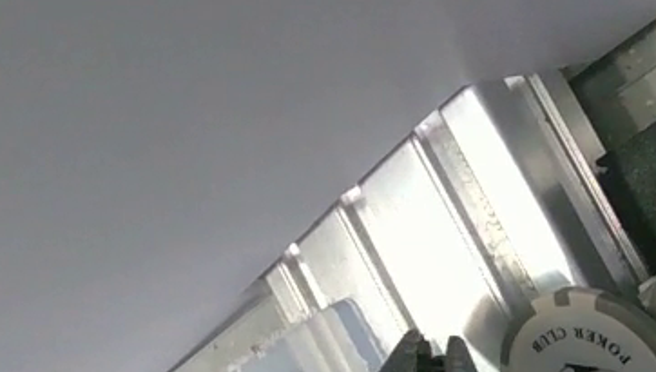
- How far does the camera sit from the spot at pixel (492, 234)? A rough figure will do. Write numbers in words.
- fifteen centimetres
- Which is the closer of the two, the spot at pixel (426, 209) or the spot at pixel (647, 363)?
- the spot at pixel (647, 363)
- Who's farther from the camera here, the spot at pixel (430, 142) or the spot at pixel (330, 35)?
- the spot at pixel (430, 142)
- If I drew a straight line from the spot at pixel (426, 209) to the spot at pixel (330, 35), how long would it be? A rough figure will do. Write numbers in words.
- six centimetres
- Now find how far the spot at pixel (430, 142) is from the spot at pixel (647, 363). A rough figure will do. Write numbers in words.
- six centimetres
